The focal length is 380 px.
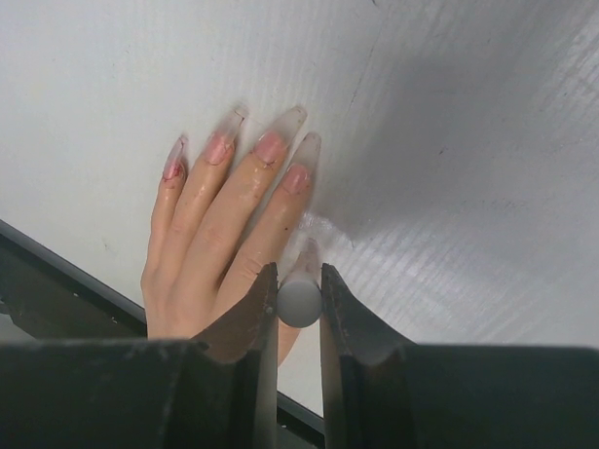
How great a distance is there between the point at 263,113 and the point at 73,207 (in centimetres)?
16.0

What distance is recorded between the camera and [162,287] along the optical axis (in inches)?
7.24

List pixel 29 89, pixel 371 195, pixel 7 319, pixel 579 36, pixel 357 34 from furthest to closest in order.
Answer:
pixel 7 319 > pixel 29 89 > pixel 371 195 > pixel 357 34 > pixel 579 36

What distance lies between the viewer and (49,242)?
275mm

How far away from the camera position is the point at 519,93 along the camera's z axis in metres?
0.10

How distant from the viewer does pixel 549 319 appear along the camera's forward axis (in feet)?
0.45

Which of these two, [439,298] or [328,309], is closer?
[328,309]

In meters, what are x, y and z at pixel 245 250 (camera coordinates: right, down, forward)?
(-0.022, 0.011, 0.157)

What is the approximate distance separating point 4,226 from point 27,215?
4.9cm

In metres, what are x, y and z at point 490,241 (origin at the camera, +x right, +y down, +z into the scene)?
(0.066, 0.006, 0.131)

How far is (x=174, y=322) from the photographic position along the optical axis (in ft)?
0.60

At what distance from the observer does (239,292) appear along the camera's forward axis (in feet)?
0.53

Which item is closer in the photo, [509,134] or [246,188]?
[509,134]

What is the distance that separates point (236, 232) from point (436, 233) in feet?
0.26

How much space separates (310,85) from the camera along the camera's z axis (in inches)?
5.07

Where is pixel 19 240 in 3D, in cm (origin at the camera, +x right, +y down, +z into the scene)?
(-21.8, 1.2, 29.7)

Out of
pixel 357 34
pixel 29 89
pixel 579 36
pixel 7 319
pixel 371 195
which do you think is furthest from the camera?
pixel 7 319

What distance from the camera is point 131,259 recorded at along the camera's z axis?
23.8 centimetres

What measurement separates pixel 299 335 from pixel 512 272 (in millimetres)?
113

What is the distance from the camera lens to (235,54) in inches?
5.30

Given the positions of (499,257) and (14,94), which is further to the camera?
(14,94)

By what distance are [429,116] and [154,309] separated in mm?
157

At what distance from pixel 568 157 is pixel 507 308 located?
62 millimetres
